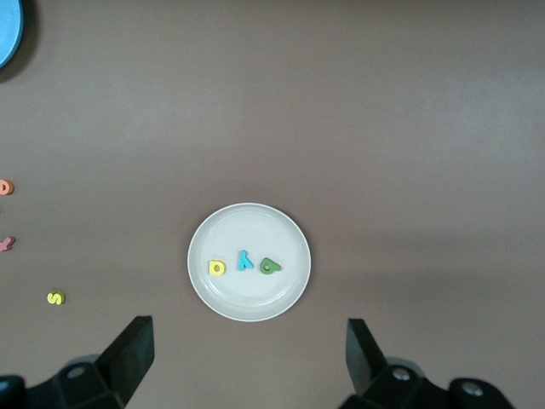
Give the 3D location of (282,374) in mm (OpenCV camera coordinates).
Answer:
(14, 299, 582)

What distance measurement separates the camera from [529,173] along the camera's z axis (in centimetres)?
52.2

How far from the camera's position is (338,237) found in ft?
1.785

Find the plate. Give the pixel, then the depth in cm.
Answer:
(249, 262), 54.5 cm

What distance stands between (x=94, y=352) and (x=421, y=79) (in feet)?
2.365

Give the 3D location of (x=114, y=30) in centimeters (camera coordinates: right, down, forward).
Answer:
(-25.0, -27.4, 50.9)

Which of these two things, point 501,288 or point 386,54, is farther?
point 501,288

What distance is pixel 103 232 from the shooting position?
55.5cm

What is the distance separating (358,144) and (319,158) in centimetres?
6.5

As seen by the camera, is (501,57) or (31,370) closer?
(501,57)

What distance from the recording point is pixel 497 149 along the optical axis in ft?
1.699

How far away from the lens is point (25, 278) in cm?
57.1

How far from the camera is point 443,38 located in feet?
1.633

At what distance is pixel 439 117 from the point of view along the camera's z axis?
0.514 metres

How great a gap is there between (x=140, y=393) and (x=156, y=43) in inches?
23.84

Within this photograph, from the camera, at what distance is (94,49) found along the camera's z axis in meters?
0.514

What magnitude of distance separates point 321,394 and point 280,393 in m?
0.073

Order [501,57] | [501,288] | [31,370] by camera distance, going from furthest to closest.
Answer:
[31,370] > [501,288] > [501,57]
